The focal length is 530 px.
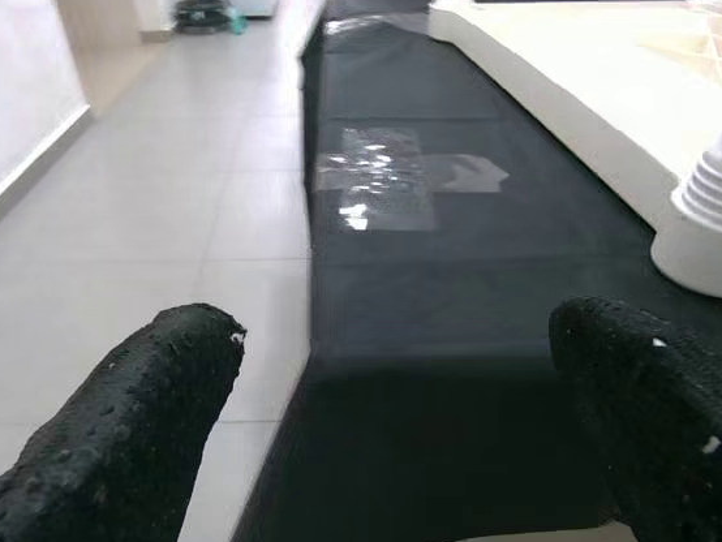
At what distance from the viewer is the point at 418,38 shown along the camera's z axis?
648 mm

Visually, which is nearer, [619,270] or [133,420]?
[133,420]

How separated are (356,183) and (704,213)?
7.53 inches

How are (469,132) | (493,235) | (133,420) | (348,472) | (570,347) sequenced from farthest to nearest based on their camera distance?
(469,132) > (493,235) > (348,472) > (570,347) > (133,420)

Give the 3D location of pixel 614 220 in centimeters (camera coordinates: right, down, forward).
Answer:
(14.8, -2.9, 31.7)

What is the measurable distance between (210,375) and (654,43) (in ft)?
2.13

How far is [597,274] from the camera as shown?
27.1 cm

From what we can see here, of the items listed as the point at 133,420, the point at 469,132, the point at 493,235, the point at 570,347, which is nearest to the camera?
the point at 133,420

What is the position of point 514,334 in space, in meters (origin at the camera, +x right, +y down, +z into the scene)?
(0.067, 0.028, 0.236)

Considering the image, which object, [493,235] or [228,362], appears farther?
[493,235]

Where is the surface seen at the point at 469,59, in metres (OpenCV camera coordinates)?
(0.117, -0.227, 0.586)

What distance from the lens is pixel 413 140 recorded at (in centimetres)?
40.8

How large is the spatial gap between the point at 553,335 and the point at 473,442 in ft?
0.49

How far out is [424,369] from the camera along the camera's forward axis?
22.5cm

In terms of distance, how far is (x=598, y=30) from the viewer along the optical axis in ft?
1.98

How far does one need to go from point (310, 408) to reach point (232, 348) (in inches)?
5.34

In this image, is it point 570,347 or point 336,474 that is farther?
point 336,474

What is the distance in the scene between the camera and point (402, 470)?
247mm

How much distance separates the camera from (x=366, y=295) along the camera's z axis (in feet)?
0.85

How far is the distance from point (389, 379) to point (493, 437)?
0.06m

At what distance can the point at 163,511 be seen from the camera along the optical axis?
7.1cm

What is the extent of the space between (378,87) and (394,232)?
10.08 inches

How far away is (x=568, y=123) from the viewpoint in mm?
399
